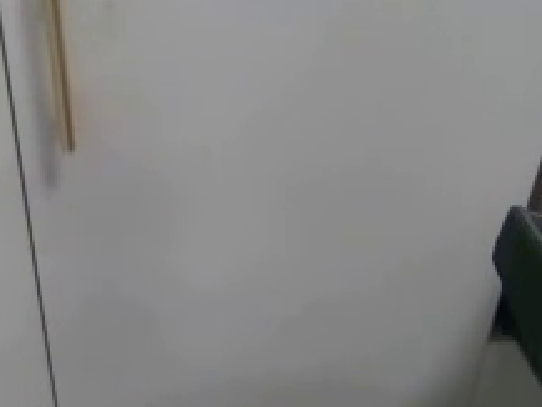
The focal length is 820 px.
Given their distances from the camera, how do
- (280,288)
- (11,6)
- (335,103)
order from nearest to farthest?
(11,6)
(335,103)
(280,288)

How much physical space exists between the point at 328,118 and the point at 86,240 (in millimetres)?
217

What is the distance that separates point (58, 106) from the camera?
570mm

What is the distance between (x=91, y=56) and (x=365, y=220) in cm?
26.6

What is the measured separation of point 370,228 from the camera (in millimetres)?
706

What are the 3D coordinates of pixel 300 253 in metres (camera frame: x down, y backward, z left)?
(0.043, -0.710, -0.022)

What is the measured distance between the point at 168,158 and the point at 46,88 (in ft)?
0.357

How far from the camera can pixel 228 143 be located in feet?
2.095

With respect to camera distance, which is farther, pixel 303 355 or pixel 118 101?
pixel 303 355

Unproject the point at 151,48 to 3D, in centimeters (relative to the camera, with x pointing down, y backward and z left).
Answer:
(-11.0, -58.5, 8.8)

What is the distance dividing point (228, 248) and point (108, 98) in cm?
17.1

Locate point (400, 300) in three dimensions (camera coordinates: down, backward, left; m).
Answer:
(0.089, -0.757, -0.112)

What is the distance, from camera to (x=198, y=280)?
0.707 m

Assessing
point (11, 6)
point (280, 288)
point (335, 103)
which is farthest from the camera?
point (280, 288)

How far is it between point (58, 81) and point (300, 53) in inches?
6.89

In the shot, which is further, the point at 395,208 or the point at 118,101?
the point at 395,208

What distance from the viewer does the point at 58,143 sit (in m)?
0.613

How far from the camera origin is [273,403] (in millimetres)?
809

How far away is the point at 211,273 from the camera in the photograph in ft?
2.316

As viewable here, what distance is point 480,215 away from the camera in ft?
2.357

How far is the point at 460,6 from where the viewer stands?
0.611 meters

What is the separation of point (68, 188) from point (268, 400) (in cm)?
31.2
